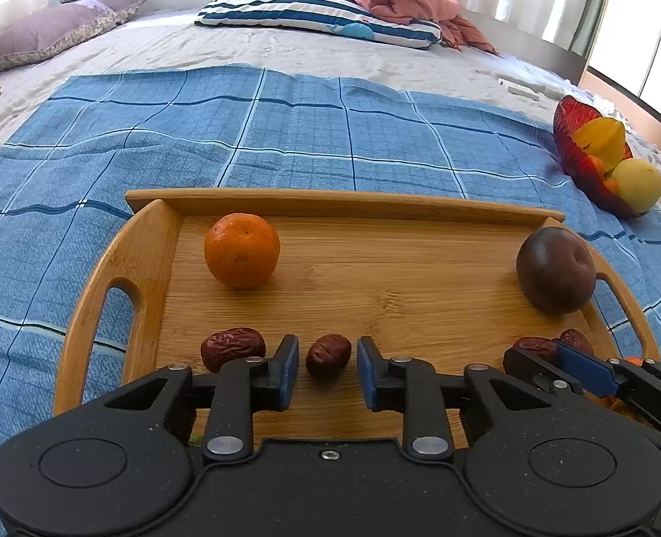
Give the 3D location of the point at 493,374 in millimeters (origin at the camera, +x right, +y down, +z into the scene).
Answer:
(47, 31, 90)

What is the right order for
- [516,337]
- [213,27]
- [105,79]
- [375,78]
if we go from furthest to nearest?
1. [213,27]
2. [375,78]
3. [105,79]
4. [516,337]

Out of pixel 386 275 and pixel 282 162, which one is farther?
pixel 282 162

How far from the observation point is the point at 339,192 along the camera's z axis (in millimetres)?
240

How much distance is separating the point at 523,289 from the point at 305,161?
8.24 inches

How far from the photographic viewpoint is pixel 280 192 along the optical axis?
0.756 ft

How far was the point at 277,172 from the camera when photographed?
0.932ft

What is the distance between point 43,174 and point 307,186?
25.7 cm

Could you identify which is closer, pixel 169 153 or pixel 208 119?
pixel 169 153

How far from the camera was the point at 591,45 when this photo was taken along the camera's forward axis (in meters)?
1.040

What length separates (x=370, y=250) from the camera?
0.755 feet

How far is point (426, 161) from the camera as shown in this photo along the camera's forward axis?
0.336 meters

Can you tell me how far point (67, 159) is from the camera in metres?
0.255

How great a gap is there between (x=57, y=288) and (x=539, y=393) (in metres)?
0.246

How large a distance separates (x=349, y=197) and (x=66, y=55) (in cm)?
89.9

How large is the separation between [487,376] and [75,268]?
23.0 cm

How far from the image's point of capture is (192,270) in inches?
7.79

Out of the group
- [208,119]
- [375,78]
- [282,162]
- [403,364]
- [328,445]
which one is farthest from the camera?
[375,78]

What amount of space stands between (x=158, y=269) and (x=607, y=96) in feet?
5.551

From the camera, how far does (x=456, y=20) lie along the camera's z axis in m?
1.052

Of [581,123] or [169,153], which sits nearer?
[169,153]

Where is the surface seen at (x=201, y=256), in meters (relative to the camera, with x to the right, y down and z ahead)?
(-0.080, -0.007, 0.205)

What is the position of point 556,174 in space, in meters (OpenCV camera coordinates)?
(0.301, -0.122, 0.382)
